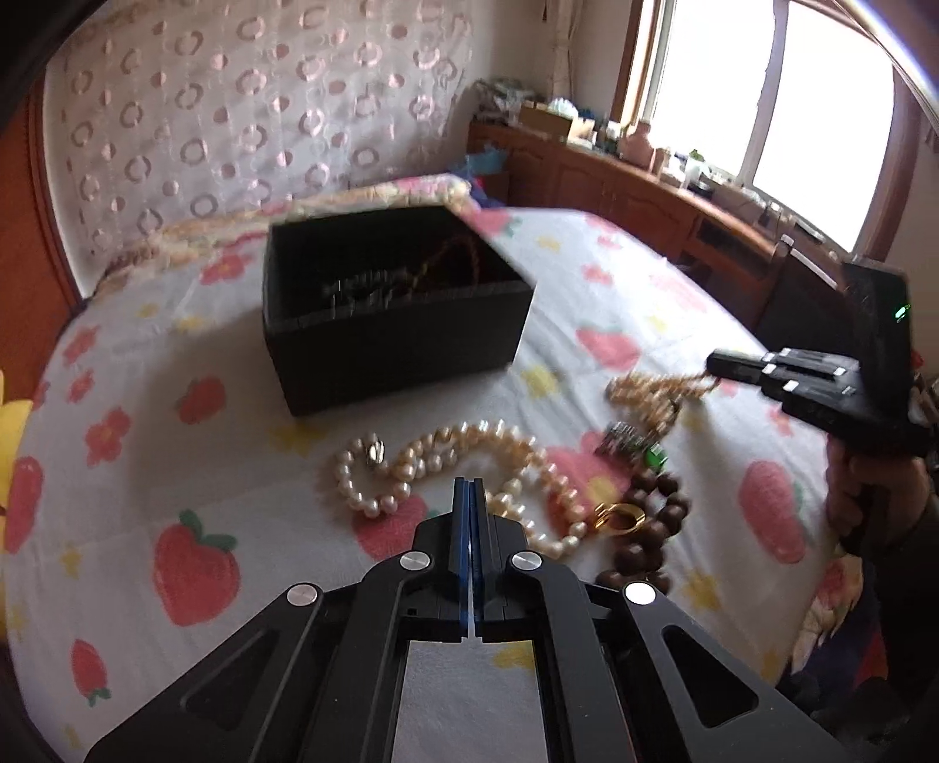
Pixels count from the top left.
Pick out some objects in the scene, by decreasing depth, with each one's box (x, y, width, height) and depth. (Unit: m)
- cardboard box: [519, 103, 76, 37], 1.401 m
- cardboard box: [711, 183, 54, 42], 1.069 m
- brown wooden cabinet: [468, 123, 308, 202], 1.049 m
- black box: [262, 207, 271, 209], 0.166 m
- white pearl necklace: [335, 420, 257, 139], 0.162 m
- brown bead necklace: [594, 372, 125, 222], 0.156 m
- gold ring: [593, 503, 53, 33], 0.148 m
- brown bead bracelet: [596, 469, 95, 125], 0.128 m

